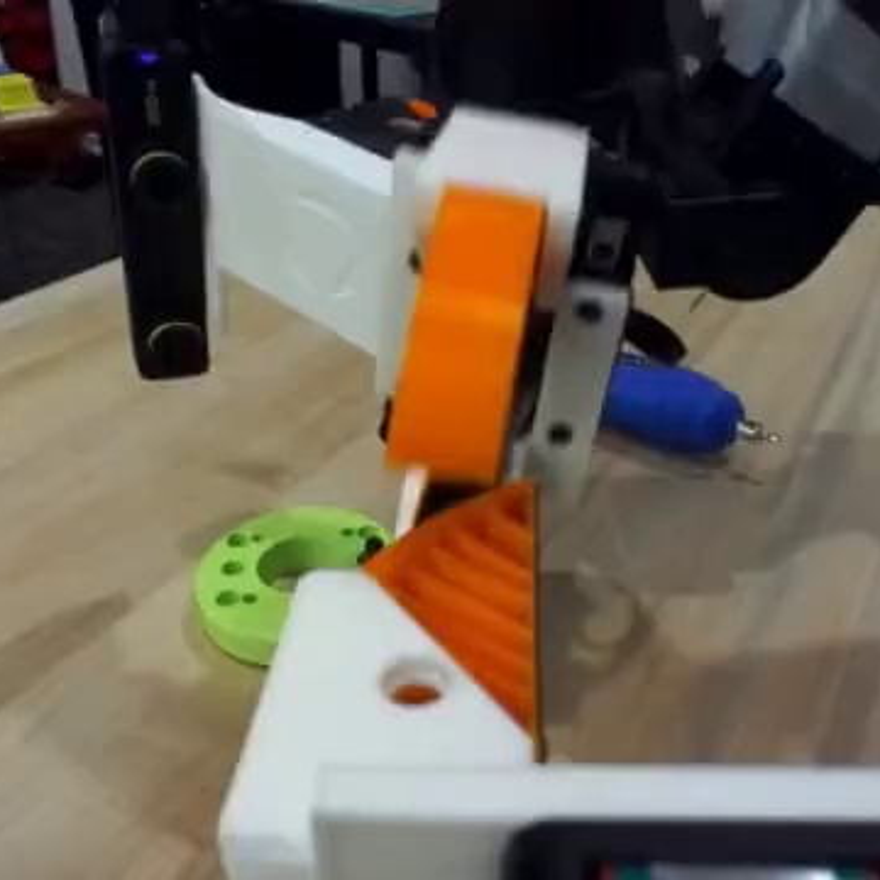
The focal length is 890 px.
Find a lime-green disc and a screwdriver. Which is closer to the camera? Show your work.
Lime-green disc: at (292, 541), depth ~ 40.5 cm
Screwdriver: at (671, 407), depth ~ 49.2 cm
Depths: 40.5 < 49.2
Closer to the camera: lime-green disc
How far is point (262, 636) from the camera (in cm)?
35.4
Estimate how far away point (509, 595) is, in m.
0.156
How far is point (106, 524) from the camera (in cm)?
43.7
